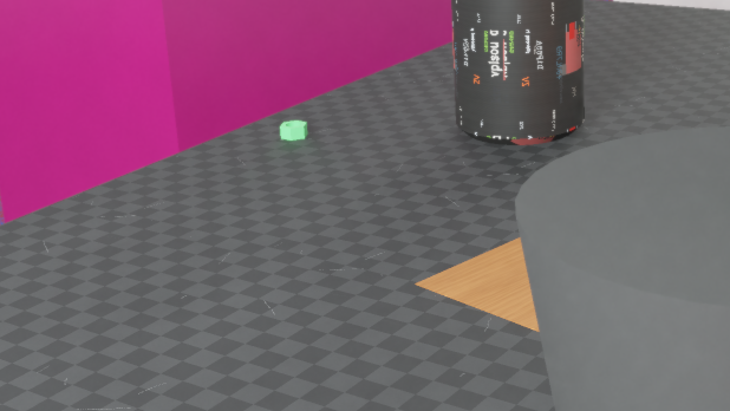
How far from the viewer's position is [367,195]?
728mm

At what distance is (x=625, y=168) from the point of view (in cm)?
37.5

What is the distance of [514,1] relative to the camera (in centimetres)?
75.9

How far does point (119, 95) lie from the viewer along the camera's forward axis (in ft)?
5.410

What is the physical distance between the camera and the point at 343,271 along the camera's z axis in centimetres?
62.8

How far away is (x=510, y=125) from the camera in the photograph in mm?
787

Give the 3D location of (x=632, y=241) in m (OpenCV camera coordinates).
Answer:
(0.068, 0.009, 0.322)

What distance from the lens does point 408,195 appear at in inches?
28.50

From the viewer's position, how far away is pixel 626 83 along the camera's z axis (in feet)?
3.006

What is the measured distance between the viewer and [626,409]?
0.317m
